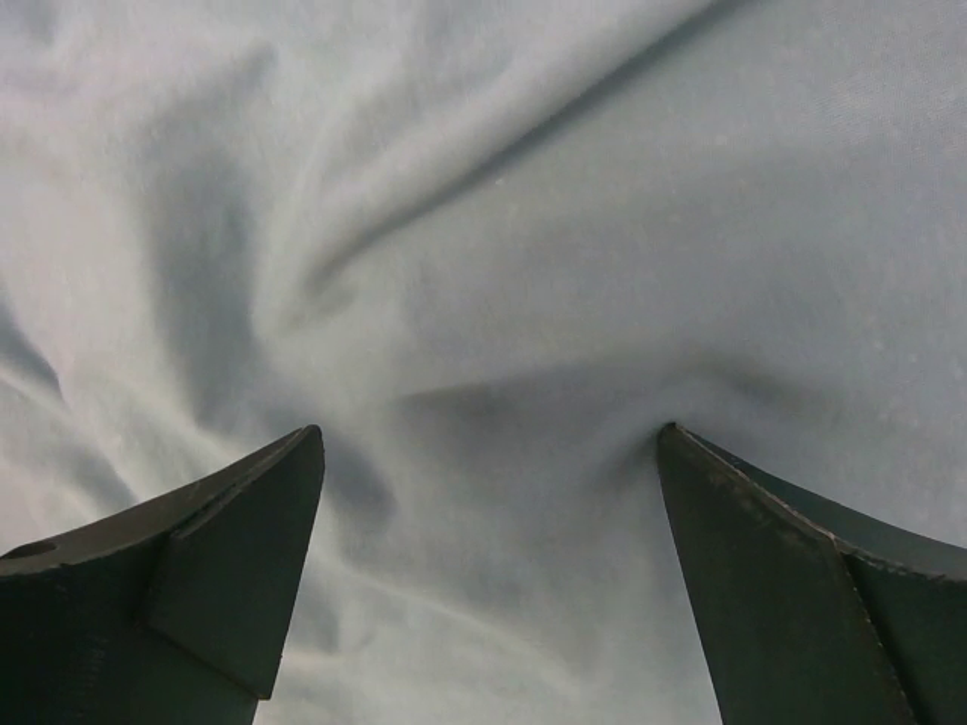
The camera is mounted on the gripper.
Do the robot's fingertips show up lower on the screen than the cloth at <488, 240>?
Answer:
yes
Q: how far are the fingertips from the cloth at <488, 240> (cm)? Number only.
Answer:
5.1
